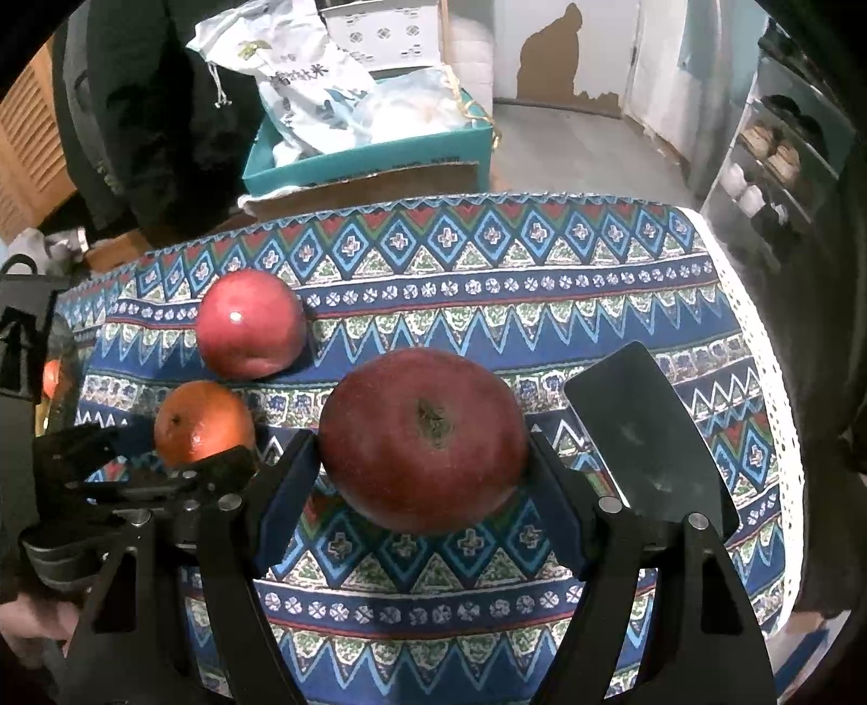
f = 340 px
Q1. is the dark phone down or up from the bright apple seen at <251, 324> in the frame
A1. down

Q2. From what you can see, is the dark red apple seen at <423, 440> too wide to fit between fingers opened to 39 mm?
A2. yes

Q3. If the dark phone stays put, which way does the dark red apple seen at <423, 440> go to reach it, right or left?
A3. right

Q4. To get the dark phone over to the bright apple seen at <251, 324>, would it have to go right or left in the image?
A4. left

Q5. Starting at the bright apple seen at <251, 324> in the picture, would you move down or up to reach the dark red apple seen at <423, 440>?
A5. down

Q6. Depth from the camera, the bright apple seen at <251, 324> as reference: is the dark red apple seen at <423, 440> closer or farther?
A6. closer

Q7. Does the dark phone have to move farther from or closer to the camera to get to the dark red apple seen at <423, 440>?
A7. closer

